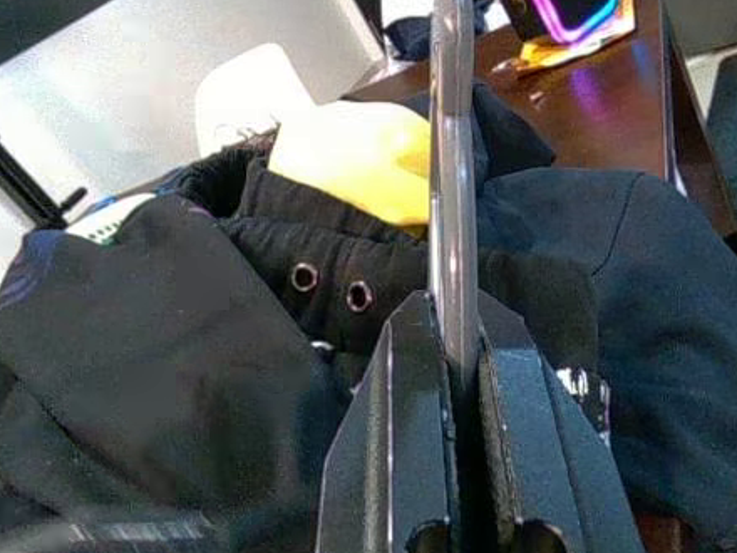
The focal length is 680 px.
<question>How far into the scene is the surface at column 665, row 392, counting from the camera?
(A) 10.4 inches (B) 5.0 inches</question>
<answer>A</answer>
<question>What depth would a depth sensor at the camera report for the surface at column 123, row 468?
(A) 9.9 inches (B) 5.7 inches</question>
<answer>A</answer>
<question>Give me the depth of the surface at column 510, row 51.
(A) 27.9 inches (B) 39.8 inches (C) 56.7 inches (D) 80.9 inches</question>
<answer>A</answer>
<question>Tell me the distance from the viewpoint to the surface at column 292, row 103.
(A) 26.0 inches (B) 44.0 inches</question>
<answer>B</answer>
